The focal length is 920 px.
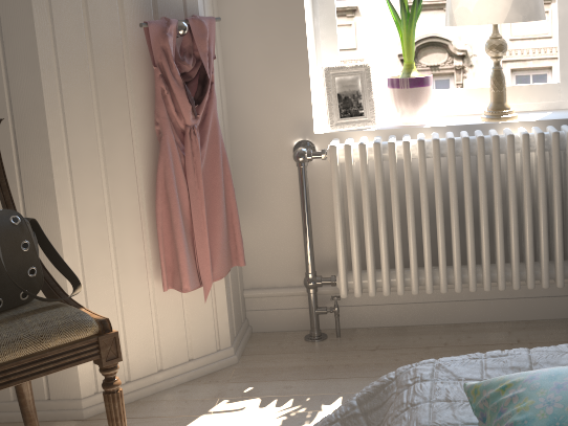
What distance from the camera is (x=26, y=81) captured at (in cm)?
255

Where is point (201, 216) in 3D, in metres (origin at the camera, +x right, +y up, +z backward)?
(-0.25, -0.01, -2.84)

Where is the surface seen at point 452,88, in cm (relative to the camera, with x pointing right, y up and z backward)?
(61, 45, -329)

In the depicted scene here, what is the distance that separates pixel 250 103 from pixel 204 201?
48 centimetres

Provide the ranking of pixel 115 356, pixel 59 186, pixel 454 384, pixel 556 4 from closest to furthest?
pixel 454 384 < pixel 115 356 < pixel 59 186 < pixel 556 4

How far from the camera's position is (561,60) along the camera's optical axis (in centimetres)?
320

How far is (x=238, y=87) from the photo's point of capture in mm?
3135

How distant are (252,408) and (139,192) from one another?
711 millimetres

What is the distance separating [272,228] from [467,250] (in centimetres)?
68

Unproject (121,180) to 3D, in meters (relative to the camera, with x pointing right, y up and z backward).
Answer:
(-0.47, 0.10, -2.73)

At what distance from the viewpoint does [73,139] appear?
2.63 m

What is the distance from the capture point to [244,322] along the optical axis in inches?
128

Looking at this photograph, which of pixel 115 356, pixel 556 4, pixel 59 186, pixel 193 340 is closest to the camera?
pixel 115 356

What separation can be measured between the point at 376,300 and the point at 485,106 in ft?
2.65

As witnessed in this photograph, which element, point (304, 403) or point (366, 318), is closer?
point (304, 403)

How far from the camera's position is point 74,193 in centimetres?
265

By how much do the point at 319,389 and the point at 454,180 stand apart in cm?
79

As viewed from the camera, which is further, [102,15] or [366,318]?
[366,318]

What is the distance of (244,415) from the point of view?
8.72 feet

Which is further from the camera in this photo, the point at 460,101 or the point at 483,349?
the point at 460,101

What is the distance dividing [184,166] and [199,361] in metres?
0.63

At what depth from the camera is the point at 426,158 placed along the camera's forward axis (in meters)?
2.99

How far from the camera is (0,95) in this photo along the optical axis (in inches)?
101
